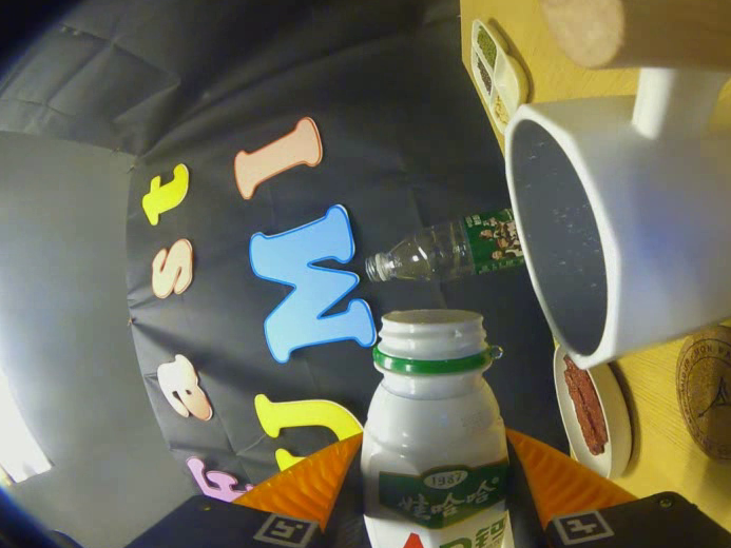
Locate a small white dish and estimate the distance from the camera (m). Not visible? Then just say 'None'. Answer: (594, 414), 0.242 m
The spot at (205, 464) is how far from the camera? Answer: The spot at (205, 464) sits about 0.953 m away.
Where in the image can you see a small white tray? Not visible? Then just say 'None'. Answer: (497, 72)
